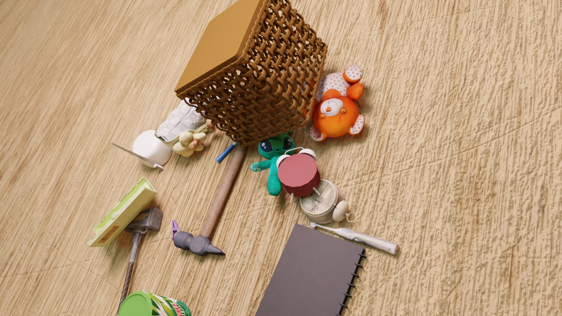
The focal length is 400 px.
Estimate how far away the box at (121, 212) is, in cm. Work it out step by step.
Edge pixels: (151, 184), (90, 246)
Actual size ≈ 21.5 cm
Size in pixels = √((151 - 90)² + (246 - 184)²) = 87 px
Distance from the camera = focal length × actual size / size in pixels = 400 × 21.5 / 87 = 98.9 cm
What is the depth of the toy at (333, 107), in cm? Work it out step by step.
Edge pixels: (358, 66), (314, 140)
Actual size ≈ 19.9 cm
Size in pixels = √((358 - 314)² + (140 - 66)²) = 86 px
Distance from the camera = focal length × actual size / size in pixels = 400 × 19.9 / 86 = 92.6 cm
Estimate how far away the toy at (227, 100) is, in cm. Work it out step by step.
Edge pixels: (233, 84), (233, 111)
Actual size ≈ 7.5 cm
Size in pixels = 111 - 84 = 27 px
Distance from the camera = focal length × actual size / size in pixels = 400 × 7.5 / 27 = 111.1 cm
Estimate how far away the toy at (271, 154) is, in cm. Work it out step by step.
Edge pixels: (291, 130), (270, 195)
Actual size ≈ 15.7 cm
Size in pixels = √((291 - 270)² + (195 - 130)²) = 68 px
Distance from the camera = focal length × actual size / size in pixels = 400 × 15.7 / 68 = 92.4 cm
